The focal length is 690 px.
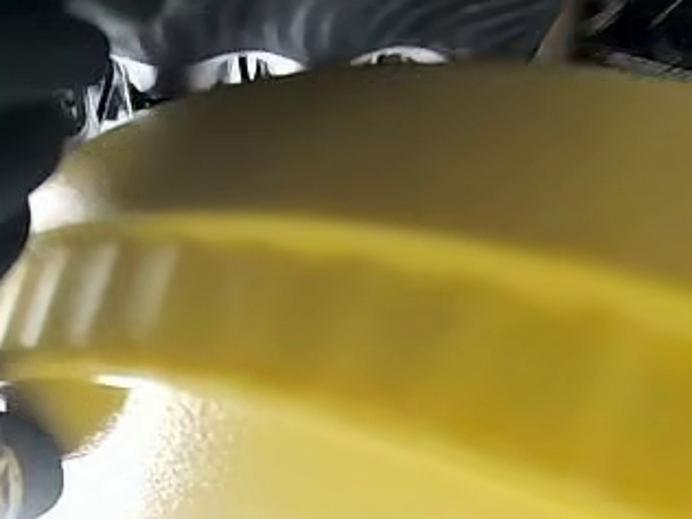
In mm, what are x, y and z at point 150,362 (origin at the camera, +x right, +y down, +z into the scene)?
(-20, 10, 67)

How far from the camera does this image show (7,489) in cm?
9.1

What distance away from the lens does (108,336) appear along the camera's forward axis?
70 millimetres

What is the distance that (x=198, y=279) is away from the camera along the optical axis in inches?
2.68

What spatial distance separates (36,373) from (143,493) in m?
0.057

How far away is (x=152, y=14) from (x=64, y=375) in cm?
3.8

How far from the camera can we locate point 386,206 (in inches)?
2.50

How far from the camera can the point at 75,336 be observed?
0.072 meters

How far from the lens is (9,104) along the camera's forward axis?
0.179 ft

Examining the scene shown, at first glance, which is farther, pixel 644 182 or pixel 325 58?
pixel 325 58

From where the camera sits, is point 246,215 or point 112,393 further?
point 112,393

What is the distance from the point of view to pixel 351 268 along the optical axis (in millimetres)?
62

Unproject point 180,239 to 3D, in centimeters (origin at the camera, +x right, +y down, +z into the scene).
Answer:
(-1.7, -0.2, 7.0)

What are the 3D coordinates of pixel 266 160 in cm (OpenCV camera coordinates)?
(-0.8, -1.0, 7.2)

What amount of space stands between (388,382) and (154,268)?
29mm

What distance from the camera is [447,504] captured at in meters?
0.091

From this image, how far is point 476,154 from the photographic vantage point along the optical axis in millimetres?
65

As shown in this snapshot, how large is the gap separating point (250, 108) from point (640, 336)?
4.6 cm
